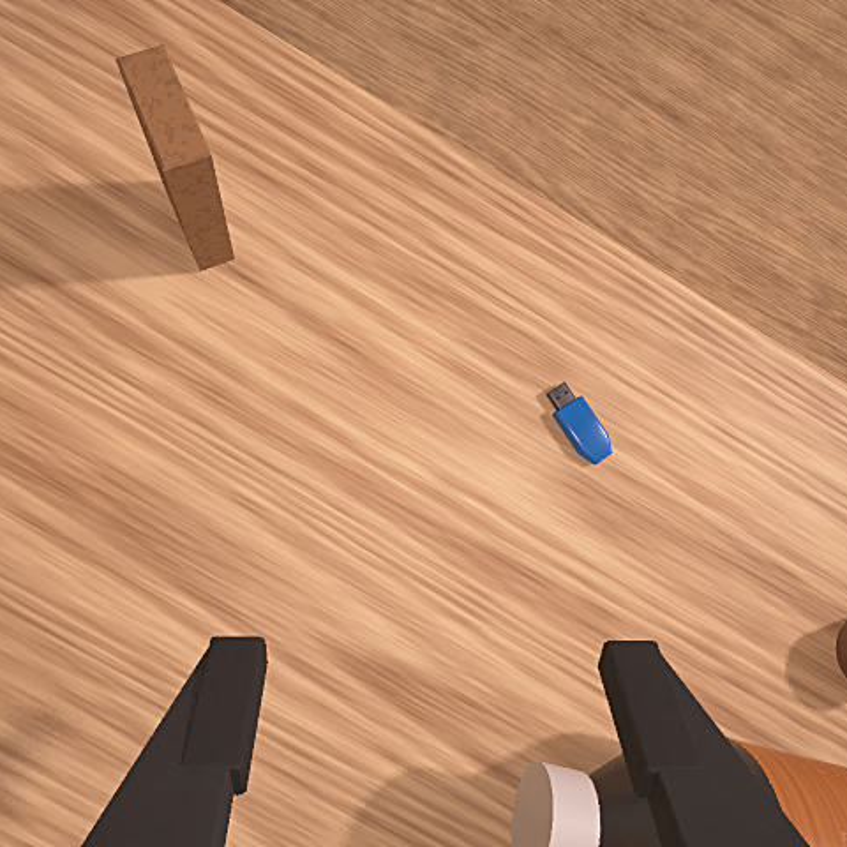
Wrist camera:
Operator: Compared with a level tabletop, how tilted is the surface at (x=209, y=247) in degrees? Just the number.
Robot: 90
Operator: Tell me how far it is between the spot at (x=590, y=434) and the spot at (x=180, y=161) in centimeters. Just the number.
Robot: 15.4
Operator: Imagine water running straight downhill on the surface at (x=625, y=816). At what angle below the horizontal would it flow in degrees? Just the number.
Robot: 50
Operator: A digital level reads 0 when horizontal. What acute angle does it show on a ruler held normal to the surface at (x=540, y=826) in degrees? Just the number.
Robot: 0
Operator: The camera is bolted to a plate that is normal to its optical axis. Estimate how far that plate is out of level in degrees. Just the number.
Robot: 13
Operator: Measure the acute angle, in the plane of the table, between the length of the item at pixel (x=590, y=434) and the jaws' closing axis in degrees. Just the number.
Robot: 56
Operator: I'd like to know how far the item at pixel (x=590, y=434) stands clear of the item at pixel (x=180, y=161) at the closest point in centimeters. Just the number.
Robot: 11.5
